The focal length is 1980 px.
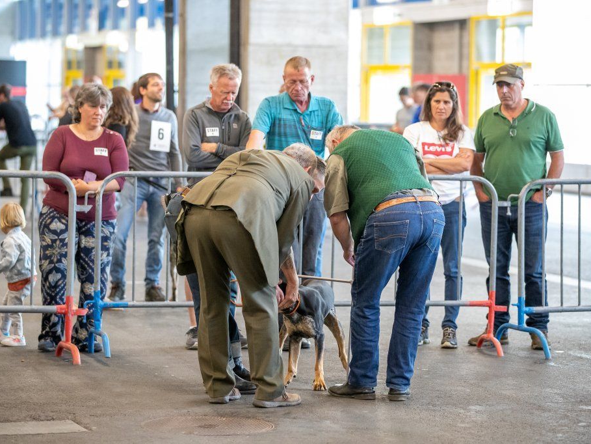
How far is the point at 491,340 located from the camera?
1429 cm

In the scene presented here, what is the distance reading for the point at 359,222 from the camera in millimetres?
11195

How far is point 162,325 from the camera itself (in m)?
16.0

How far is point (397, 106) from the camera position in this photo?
6215cm

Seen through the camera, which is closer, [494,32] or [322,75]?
[322,75]

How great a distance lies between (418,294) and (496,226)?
328 centimetres

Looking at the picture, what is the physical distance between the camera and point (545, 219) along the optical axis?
48.3ft

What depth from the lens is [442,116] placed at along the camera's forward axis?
14631mm

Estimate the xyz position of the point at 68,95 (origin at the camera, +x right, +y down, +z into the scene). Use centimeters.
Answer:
(-415, -231, 3616)

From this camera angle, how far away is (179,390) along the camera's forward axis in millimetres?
11790

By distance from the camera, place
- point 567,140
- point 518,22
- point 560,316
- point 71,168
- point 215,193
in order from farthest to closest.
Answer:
point 518,22, point 567,140, point 560,316, point 71,168, point 215,193

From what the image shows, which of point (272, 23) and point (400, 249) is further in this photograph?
point (272, 23)

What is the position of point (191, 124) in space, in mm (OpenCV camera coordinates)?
(-815, -767, 15486)

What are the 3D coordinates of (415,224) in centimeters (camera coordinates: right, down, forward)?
(66, 1, 1093)

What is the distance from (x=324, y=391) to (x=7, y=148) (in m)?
19.5

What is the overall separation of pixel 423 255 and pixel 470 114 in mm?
44990

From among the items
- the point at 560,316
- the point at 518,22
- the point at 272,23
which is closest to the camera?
the point at 560,316

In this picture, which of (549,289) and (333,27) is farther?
(333,27)

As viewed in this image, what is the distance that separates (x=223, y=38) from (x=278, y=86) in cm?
153

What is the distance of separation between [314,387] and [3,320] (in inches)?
133

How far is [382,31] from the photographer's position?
203ft

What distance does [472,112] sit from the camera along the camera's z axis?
56.0 metres

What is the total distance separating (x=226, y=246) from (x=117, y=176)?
3616mm
